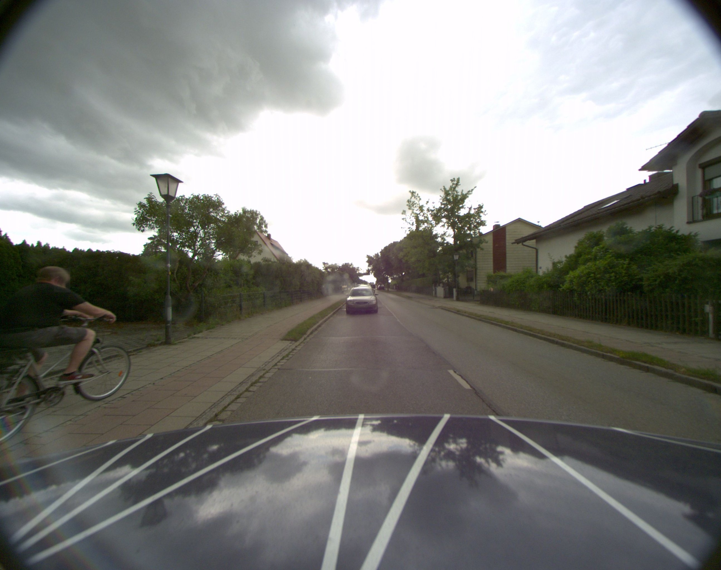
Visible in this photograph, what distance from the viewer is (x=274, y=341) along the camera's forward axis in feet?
24.2

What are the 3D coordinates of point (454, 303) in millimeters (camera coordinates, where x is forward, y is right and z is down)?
(19948, 7292, 1248)

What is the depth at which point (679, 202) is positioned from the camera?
961 centimetres

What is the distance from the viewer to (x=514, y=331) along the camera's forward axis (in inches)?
320

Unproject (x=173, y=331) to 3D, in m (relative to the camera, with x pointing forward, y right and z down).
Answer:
(7.46, -5.56, 1.28)

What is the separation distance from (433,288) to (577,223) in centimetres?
1708

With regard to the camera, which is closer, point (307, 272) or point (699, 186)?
point (699, 186)

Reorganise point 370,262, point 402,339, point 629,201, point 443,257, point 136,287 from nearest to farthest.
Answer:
point 402,339, point 136,287, point 629,201, point 443,257, point 370,262

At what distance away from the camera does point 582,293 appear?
921 centimetres

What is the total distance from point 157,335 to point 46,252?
638 cm

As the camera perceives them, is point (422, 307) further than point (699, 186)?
Yes

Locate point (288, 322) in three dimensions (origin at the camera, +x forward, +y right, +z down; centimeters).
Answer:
(1055, -306, 146)

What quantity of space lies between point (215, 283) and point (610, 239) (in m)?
16.1

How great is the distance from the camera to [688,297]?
21.1 ft

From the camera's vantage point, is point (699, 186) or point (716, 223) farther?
point (699, 186)

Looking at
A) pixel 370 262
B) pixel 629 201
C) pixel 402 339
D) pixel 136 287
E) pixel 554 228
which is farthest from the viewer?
pixel 370 262

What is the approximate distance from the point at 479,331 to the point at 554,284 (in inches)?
209

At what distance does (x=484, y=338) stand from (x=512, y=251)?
25.4 meters

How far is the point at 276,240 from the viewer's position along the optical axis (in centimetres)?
4464

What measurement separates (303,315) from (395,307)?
7080 mm

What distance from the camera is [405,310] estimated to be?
16.2 meters

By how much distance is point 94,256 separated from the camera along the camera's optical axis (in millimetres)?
9474

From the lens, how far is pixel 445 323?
10464 mm
